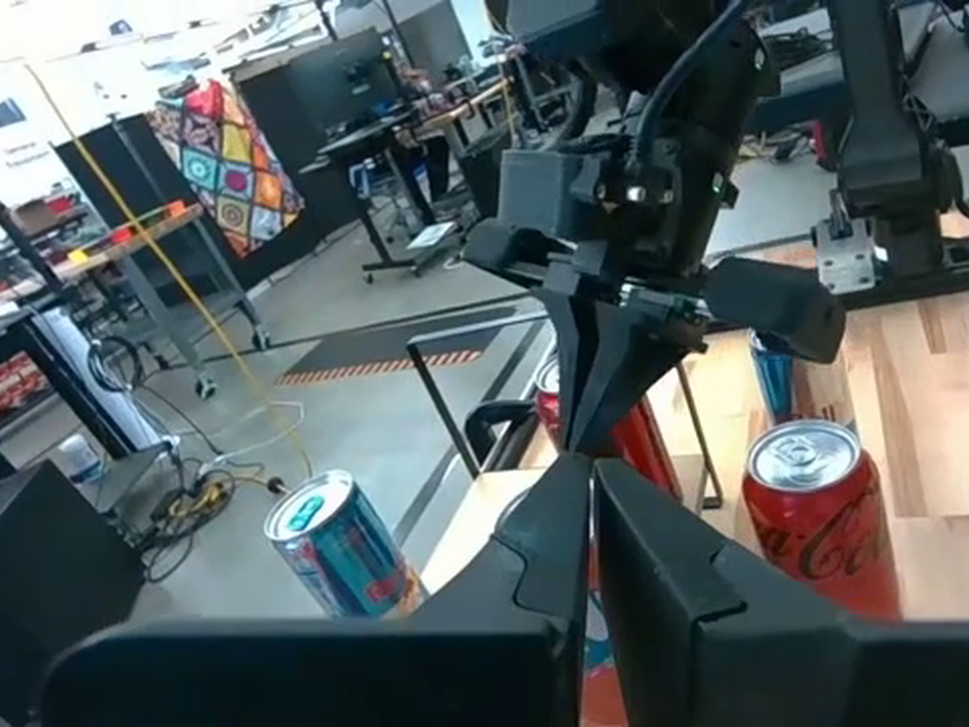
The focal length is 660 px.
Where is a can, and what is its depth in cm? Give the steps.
Pixel: (814, 497)
Endpoints: (757, 536), (884, 513)
Size in the image = √((884 − 757)² + (536 − 513)²) = 129 px
True size ≈ 6.1 cm
Depth = focal length × true size ÷ size in the image = 660 × 6.1 ÷ 129 = 31.2 cm
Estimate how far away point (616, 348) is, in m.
0.293
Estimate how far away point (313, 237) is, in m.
5.839
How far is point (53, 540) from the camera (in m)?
2.076
